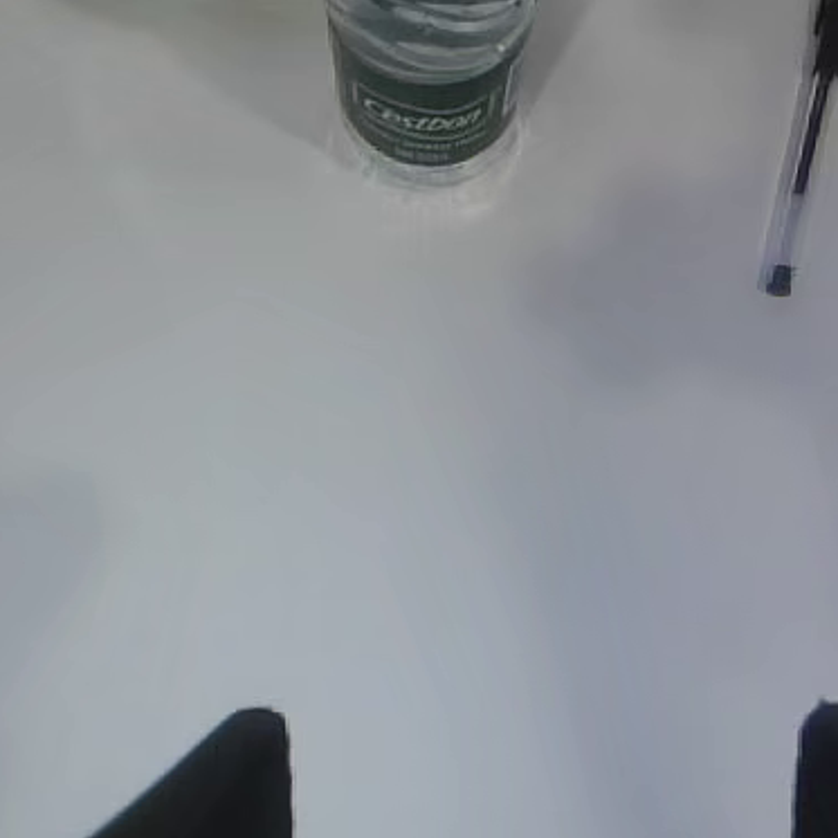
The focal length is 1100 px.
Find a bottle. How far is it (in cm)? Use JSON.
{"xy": [425, 61], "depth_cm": 29.7}
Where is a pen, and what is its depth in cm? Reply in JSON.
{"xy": [785, 205], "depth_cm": 39.1}
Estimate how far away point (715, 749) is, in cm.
36.3
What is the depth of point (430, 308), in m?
0.374
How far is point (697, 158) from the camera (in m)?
0.391
